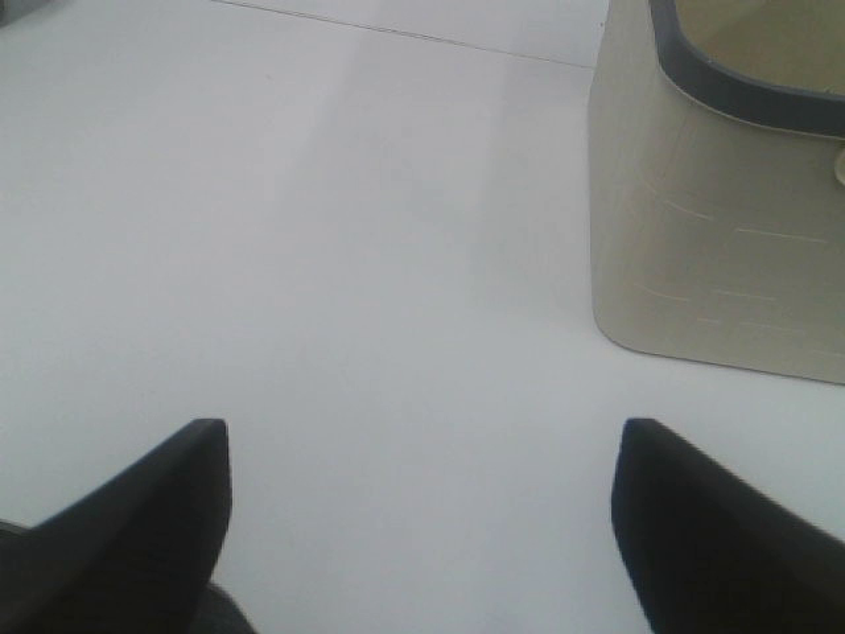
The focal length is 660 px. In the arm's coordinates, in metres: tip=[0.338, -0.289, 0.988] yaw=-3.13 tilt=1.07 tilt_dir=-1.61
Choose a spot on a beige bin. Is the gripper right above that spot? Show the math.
Beige bin: pixel (720, 225)
Spot straight below the gripper: below the picture
Error right in the picture ≈ 0.175 m
Error up in the picture ≈ 0.201 m
Picture right, in the arm's axes = (cos(yaw), sin(yaw)) = (cos(-3.13), sin(-3.13)) = (-1.000, -0.012)
Picture up, in the arm's axes = (-sin(yaw), cos(yaw)) = (0.012, -1.000)
Move = error right * picture right + error up * picture up = 0.175 * (-1.000, -0.012) + 0.201 * (0.012, -1.000) = (-0.173, -0.203) m
Target = tip + move = (0.338, -0.289) + (-0.173, -0.203) = (0.165, -0.492) m
Distance to move = sqrt((-0.173)^2 + (-0.203)^2) = 0.267 m
Lined up (within 0.02 m)? 0.267 >= 0.02, so no
